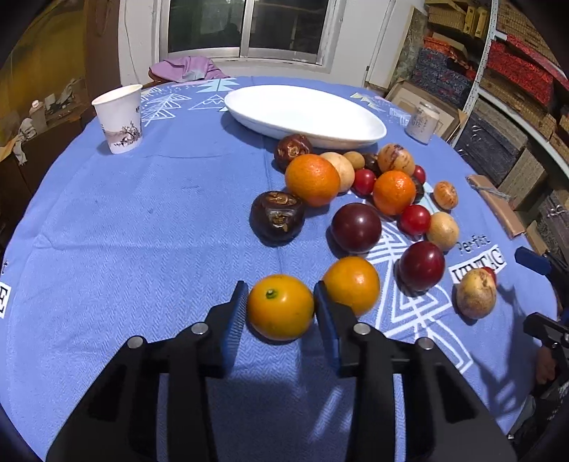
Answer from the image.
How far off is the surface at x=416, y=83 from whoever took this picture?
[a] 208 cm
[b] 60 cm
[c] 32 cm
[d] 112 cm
d
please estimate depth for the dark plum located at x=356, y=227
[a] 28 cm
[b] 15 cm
b
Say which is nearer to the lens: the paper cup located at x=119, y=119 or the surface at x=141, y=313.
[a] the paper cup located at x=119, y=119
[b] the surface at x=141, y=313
b
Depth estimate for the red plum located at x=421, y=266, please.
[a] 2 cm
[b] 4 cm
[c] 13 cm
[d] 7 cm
c
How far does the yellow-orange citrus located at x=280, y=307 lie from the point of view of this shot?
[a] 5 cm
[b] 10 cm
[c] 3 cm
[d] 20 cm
b
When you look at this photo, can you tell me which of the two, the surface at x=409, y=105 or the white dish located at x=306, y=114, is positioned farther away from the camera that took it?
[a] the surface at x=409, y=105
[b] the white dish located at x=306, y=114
a
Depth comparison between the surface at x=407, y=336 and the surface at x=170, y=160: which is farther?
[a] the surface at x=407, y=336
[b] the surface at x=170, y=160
b
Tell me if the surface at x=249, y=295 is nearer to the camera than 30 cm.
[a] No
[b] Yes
b
